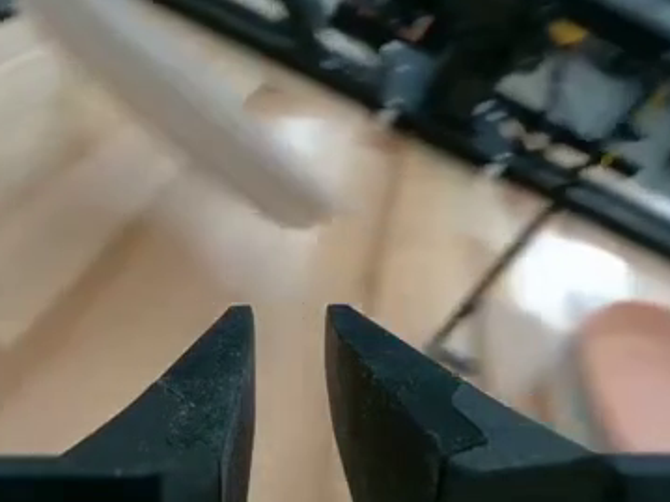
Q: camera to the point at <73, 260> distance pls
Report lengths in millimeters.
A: 263 millimetres
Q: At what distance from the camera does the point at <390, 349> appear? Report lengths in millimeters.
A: 88 millimetres
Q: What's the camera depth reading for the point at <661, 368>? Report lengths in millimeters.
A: 278 millimetres
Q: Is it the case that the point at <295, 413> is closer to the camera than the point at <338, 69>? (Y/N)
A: Y
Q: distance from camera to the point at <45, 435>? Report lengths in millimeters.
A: 199 millimetres
